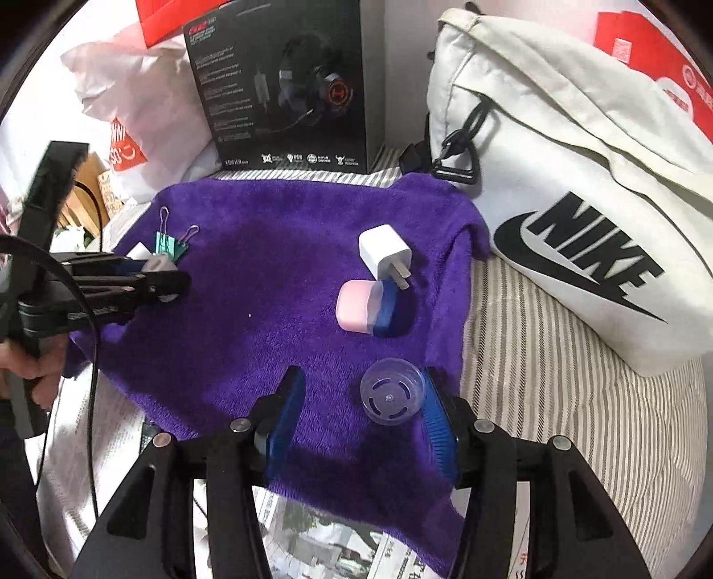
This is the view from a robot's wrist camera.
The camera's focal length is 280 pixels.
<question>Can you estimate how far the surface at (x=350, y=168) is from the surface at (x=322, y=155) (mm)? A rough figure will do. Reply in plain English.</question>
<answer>Close to 35 mm.</answer>
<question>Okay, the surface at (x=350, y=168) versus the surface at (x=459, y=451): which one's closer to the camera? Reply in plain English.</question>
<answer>It's the surface at (x=459, y=451).</answer>
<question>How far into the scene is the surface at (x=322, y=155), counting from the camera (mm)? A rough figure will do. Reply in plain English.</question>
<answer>It's about 276 mm away.</answer>
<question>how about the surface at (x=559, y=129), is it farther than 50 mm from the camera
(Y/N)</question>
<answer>Y</answer>
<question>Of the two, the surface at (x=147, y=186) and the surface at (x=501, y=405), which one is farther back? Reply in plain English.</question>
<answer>The surface at (x=147, y=186) is more distant.</answer>
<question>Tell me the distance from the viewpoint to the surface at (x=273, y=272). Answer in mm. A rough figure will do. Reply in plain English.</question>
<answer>The surface at (x=273, y=272) sits about 202 mm away.</answer>
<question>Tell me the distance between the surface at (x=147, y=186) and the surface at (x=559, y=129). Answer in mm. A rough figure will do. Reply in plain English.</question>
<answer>About 461 mm, straight-line.</answer>
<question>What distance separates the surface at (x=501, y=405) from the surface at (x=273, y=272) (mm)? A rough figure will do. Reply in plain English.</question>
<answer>It's about 184 mm.</answer>
